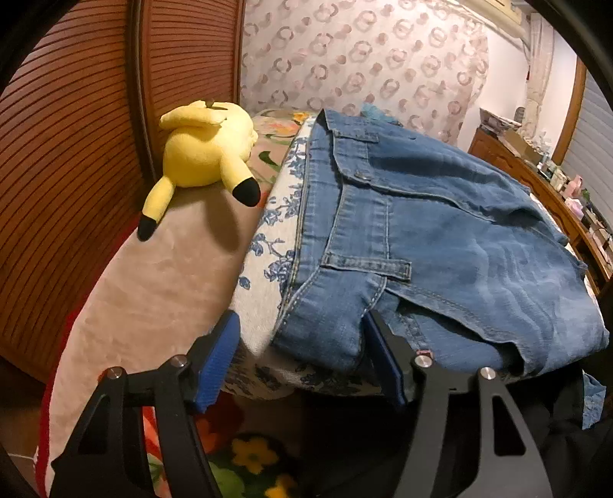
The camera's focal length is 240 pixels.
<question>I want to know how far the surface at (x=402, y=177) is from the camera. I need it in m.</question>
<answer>Roughly 0.237 m.</answer>
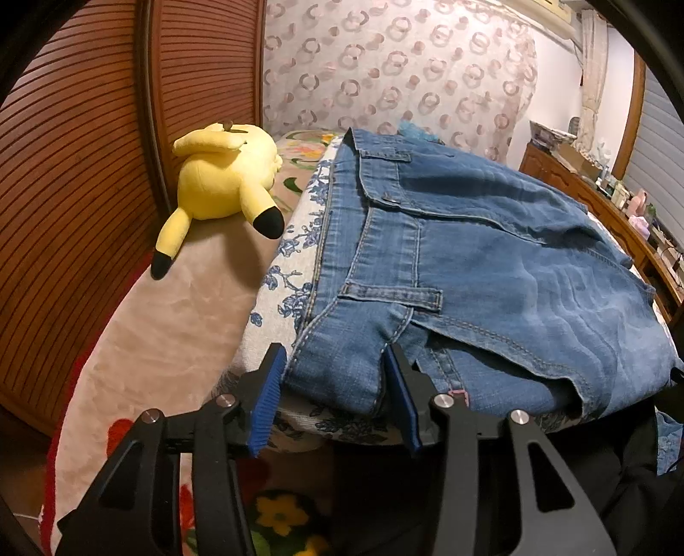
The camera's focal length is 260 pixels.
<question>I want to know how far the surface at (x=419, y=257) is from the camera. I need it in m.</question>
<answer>Roughly 0.171 m.</answer>
